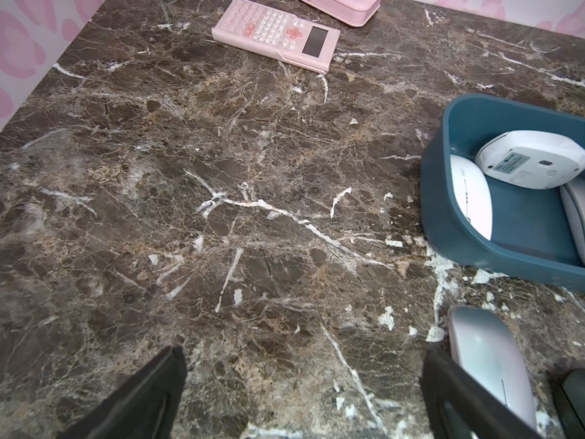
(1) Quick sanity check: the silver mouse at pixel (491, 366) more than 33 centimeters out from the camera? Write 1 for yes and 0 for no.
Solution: 0
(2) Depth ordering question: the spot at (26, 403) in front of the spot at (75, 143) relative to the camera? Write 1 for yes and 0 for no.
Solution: 1
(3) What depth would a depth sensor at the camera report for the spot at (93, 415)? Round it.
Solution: 6 centimeters
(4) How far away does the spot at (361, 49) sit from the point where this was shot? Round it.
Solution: 36 centimeters
